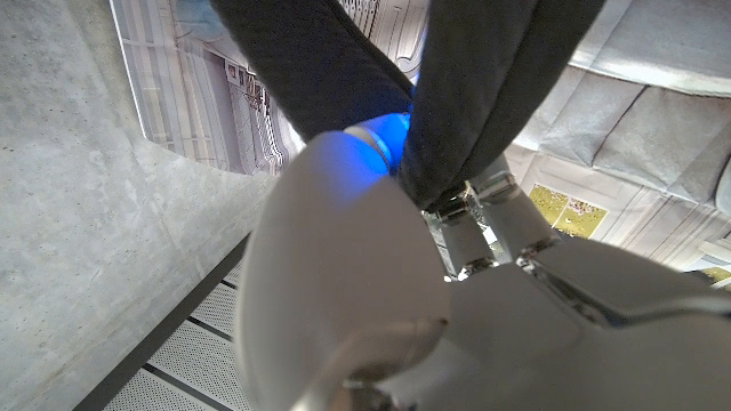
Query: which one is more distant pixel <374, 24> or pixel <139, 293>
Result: Pixel <139, 293>
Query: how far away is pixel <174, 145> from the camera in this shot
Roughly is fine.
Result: 0.82 m
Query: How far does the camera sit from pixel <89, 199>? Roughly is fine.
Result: 0.73 m
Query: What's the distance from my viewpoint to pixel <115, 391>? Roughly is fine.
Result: 0.92 m
